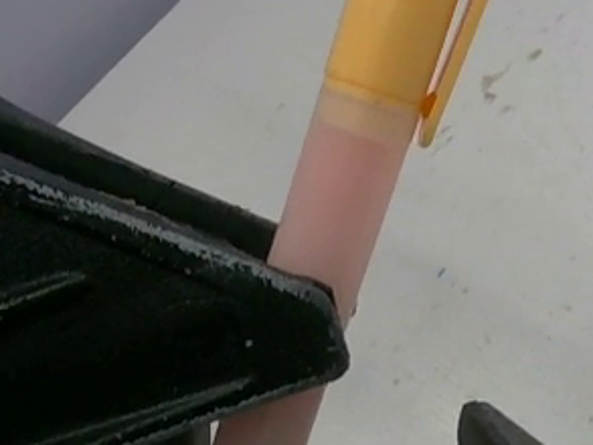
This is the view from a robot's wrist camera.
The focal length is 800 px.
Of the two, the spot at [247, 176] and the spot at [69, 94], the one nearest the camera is the spot at [247, 176].
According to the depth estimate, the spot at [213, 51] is 24.0 inches from the camera.
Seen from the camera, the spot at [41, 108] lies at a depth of 26.6 inches.
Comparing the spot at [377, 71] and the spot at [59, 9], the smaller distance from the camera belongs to the spot at [377, 71].
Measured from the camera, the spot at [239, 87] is 22.4 inches away.
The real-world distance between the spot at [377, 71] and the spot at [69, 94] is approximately 24.4 inches.
